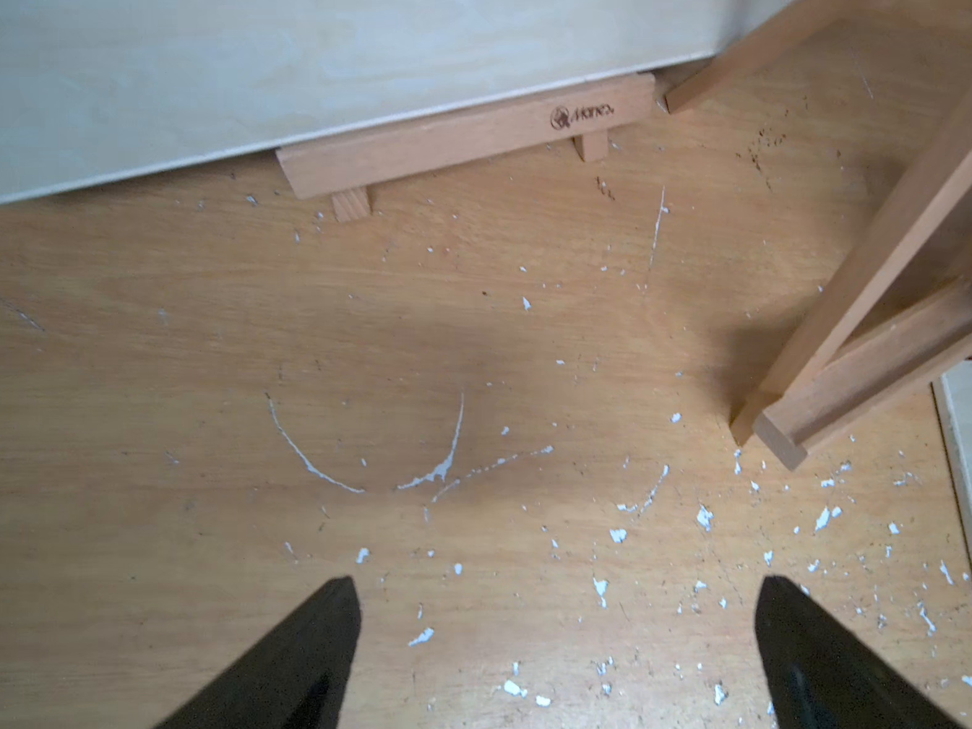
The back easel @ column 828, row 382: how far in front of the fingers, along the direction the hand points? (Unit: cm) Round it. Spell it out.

thirteen centimetres

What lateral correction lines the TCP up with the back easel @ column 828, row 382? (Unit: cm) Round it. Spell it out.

right fifteen centimetres

